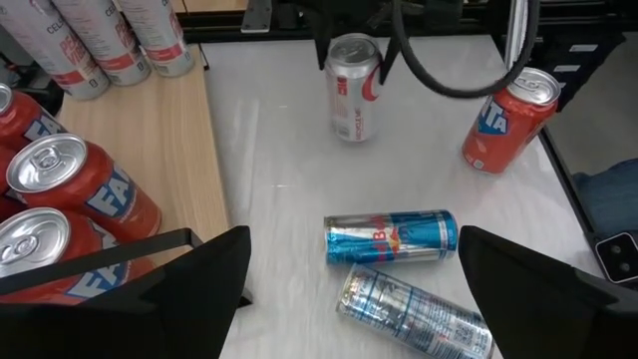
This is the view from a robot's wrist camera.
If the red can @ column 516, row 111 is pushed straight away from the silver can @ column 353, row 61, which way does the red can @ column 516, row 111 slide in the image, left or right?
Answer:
Right
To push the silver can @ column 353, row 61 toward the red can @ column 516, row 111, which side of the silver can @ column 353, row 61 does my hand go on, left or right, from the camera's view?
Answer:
Left
